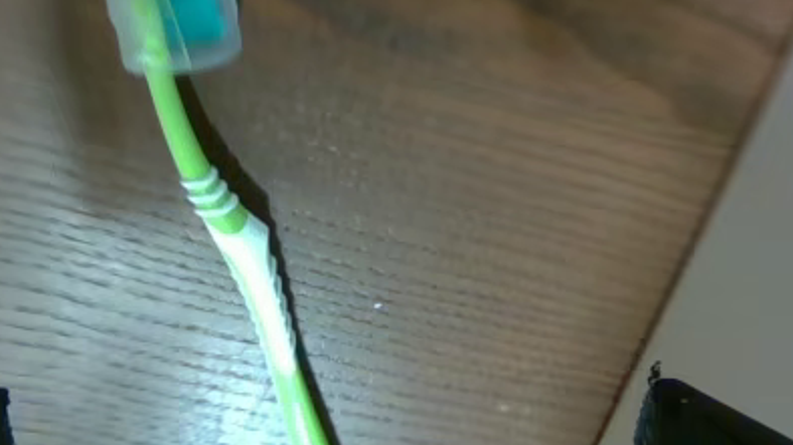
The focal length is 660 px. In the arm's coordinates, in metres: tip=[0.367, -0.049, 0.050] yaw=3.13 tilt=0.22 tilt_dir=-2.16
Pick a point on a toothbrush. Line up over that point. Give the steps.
Toothbrush: at (238, 232)
Going straight down, the gripper lands at: (277, 259)
Gap right in the picture ≈ -0.009 m
Gap up in the picture ≈ 0.007 m
Picture right, in the arm's axes = (cos(yaw), sin(yaw)) = (cos(3.13), sin(3.13)) = (-1.000, 0.012)
Picture up, in the arm's axes = (-sin(yaw), cos(yaw)) = (-0.012, -1.000)
Move = gap right * picture right + gap up * picture up = -0.009 * (-1.000, 0.012) + 0.007 * (-0.012, -1.000) = (0.009, -0.007) m
Goal = tip + move = (0.367, -0.049) + (0.009, -0.007) = (0.376, -0.056) m
Distance to move = sqrt(0.009^2 + (-0.007)^2) = 0.011 m
Lined up to begin with (within 0.02 m)? 0.011 < 0.02, so yes
